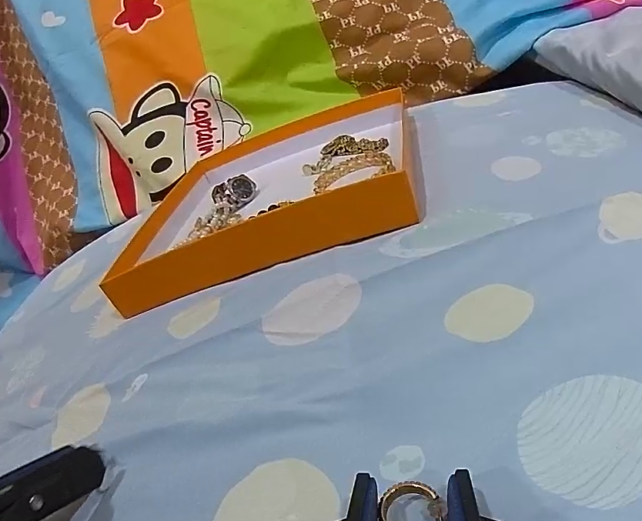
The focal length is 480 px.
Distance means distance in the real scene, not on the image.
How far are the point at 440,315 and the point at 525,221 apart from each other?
0.073 meters

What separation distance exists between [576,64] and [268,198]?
0.276 metres

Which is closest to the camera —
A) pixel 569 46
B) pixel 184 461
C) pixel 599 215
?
pixel 184 461

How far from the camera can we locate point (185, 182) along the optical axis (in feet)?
1.407

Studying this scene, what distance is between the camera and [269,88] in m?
0.553

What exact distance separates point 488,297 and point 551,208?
0.229 ft

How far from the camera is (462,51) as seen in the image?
17.08 inches

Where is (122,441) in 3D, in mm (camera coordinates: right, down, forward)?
(-99, 79, 204)

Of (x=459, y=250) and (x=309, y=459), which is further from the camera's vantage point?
(x=459, y=250)

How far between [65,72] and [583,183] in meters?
0.634

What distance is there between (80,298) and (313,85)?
340 millimetres

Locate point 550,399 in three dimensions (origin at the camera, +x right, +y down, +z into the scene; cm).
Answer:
(6.9, 4.1, 12.8)

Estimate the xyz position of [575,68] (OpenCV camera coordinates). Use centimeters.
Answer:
(20.2, -17.6, 34.5)

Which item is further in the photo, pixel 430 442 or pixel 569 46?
pixel 569 46

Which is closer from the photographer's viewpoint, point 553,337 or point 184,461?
point 553,337

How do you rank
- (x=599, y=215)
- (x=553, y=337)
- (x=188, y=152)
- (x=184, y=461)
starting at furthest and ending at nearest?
(x=188, y=152) → (x=599, y=215) → (x=184, y=461) → (x=553, y=337)

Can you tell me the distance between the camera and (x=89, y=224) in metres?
0.599

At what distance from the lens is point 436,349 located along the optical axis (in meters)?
0.167

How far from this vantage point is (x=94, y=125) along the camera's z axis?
0.570 m

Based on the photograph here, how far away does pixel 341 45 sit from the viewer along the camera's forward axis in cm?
52.6

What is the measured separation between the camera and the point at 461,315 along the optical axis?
0.177m

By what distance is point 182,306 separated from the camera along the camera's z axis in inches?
11.10

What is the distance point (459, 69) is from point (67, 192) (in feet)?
1.753
